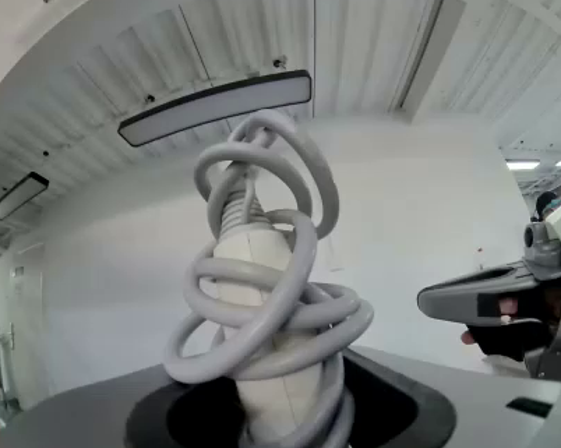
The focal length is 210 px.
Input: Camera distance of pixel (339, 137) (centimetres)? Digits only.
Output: 130.1
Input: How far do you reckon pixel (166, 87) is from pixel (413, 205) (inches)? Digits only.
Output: 60.6
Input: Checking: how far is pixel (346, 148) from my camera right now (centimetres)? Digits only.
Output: 126.7
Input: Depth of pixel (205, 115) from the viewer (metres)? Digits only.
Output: 0.946
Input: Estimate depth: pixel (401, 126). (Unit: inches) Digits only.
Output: 50.5
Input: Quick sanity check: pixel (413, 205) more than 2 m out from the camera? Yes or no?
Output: no
